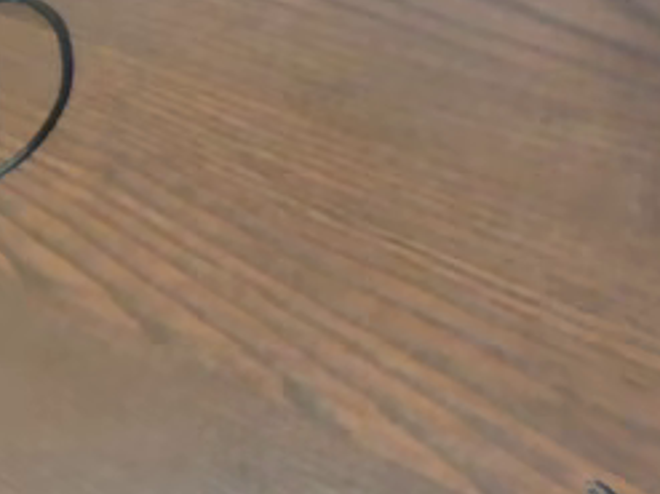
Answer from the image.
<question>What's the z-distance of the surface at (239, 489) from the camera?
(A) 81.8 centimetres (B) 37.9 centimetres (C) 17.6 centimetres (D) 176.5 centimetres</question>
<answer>(B) 37.9 centimetres</answer>
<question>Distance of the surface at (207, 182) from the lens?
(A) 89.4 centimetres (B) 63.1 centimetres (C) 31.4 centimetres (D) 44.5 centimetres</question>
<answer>(D) 44.5 centimetres</answer>
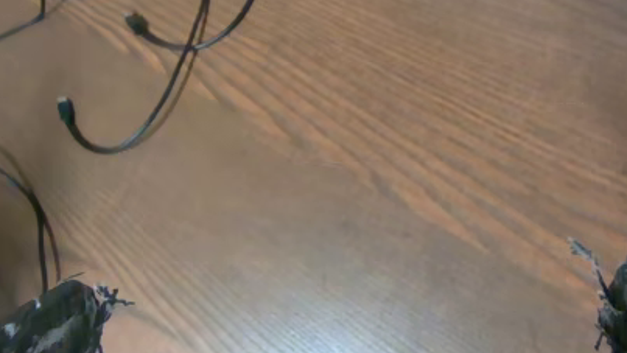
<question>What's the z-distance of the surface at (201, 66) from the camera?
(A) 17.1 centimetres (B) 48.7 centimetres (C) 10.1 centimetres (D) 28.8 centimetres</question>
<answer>(B) 48.7 centimetres</answer>
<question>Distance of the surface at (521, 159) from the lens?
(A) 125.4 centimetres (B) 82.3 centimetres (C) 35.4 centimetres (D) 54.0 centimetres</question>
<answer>(C) 35.4 centimetres</answer>
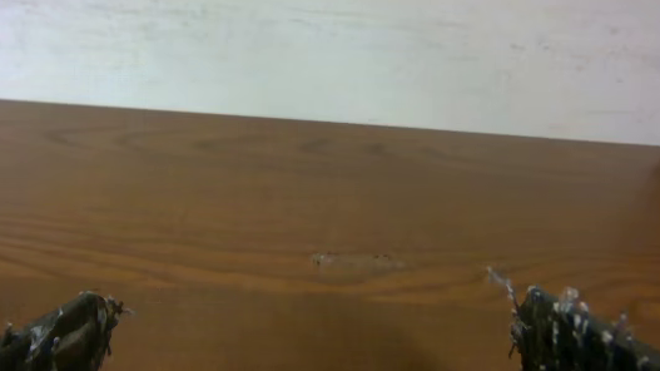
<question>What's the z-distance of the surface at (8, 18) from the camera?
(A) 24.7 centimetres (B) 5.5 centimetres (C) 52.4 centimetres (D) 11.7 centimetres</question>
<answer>(C) 52.4 centimetres</answer>
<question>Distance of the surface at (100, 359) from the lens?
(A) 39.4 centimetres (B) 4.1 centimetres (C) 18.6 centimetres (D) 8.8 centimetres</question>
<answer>(D) 8.8 centimetres</answer>
